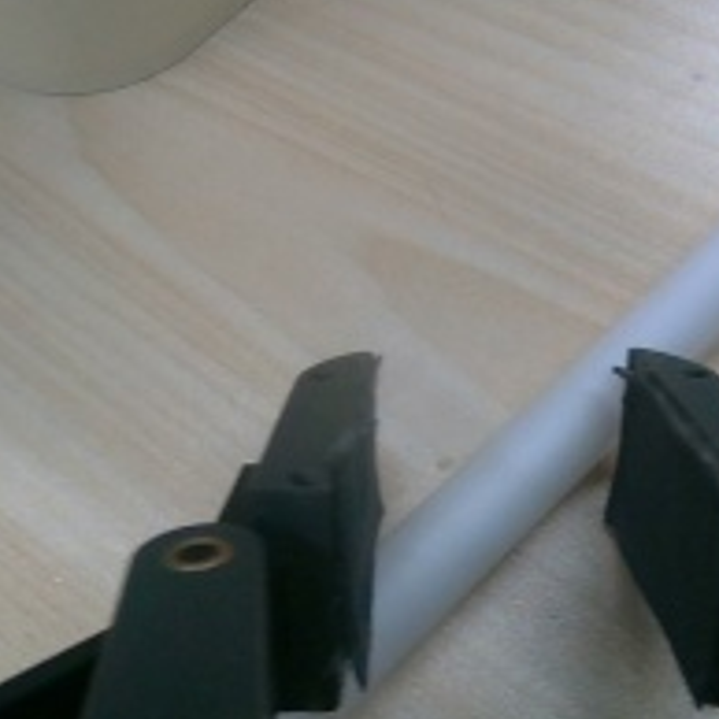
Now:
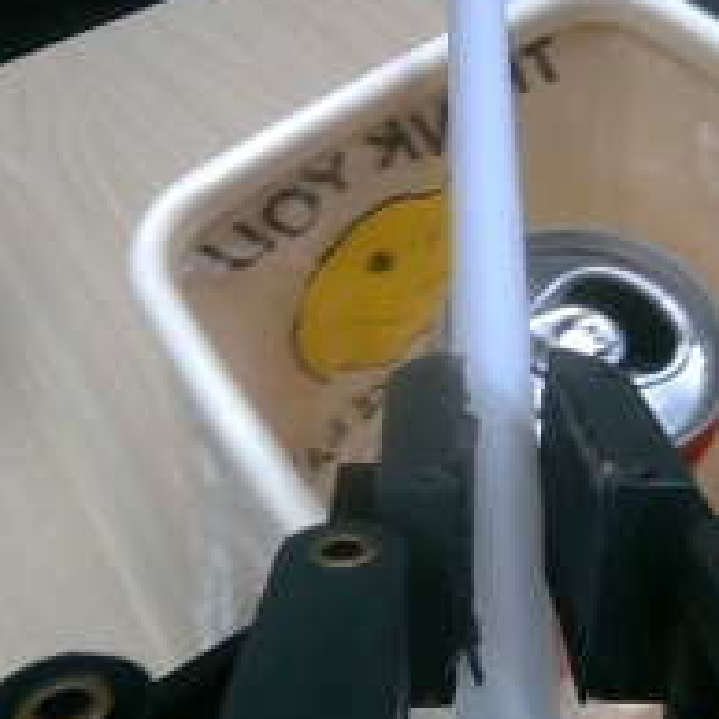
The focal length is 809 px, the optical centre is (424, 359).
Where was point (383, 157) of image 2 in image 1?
out of view
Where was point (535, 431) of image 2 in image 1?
moved
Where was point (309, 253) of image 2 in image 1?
out of view
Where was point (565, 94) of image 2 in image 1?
out of view
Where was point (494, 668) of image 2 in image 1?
moved
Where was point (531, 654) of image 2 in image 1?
moved
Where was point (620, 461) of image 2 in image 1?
on the gripper
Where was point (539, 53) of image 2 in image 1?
out of view
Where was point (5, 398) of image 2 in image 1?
out of view
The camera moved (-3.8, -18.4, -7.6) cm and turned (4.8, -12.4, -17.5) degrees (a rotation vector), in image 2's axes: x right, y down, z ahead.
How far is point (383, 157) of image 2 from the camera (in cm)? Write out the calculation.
Same point in image 1: out of view, so can't triangulate
Depth by eye ≈ 21.5 cm
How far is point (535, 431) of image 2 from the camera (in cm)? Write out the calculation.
Same point in image 1: it moved, so can't triangulate
Depth by eye ≈ 10.3 cm
